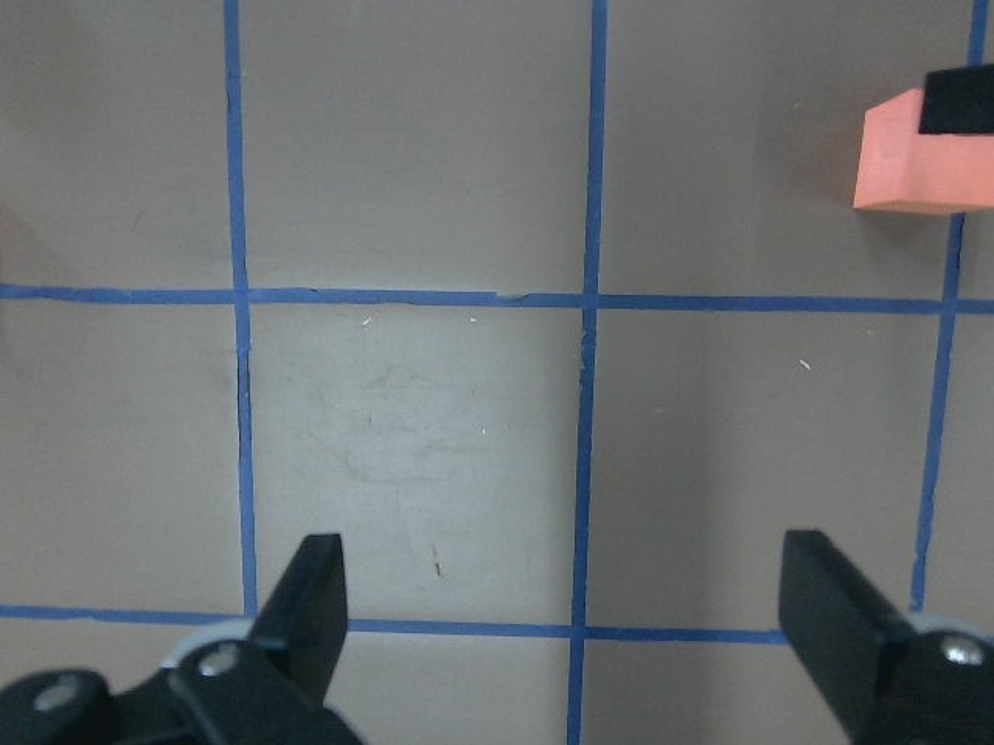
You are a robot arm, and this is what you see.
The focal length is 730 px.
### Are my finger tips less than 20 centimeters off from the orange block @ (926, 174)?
nope

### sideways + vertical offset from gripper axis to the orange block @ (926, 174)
right 22.3 centimeters / up 9.5 centimeters

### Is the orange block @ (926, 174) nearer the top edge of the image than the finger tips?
yep

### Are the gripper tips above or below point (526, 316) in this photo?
below

